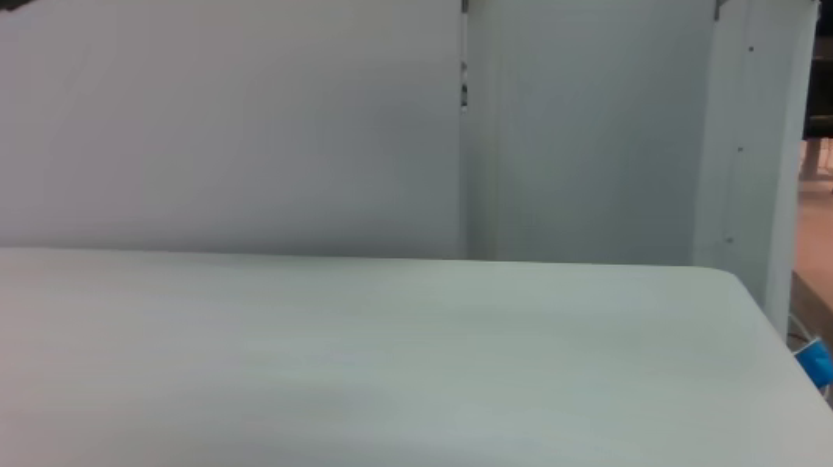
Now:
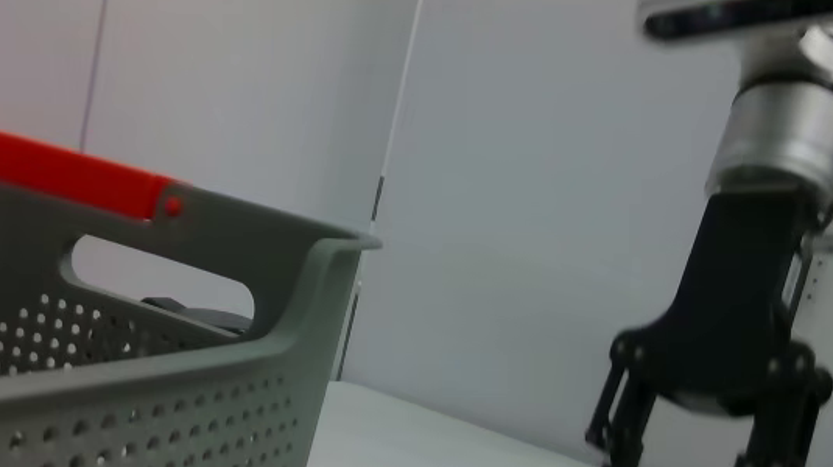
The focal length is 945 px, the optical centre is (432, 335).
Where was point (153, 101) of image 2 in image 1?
out of view
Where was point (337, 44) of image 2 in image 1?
out of view
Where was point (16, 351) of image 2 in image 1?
out of view
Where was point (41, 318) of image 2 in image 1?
out of view
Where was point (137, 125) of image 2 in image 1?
out of view
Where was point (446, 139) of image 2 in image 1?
out of view
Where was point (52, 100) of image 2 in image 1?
out of view
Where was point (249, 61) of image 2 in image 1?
out of view
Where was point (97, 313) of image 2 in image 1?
out of view
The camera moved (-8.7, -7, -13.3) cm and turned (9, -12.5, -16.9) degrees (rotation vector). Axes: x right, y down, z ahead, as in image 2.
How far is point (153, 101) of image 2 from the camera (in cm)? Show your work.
In image 1: out of view, so can't triangulate
Depth ≈ 60.7 cm
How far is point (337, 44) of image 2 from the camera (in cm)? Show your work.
In image 1: out of view, so can't triangulate
Depth ≈ 77.5 cm
